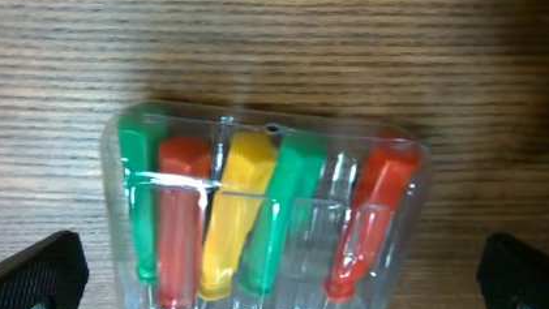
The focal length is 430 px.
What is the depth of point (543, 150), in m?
0.111
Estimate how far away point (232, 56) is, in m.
0.100
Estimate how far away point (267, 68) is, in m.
0.101
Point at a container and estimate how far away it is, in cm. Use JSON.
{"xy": [264, 202], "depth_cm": 10.4}
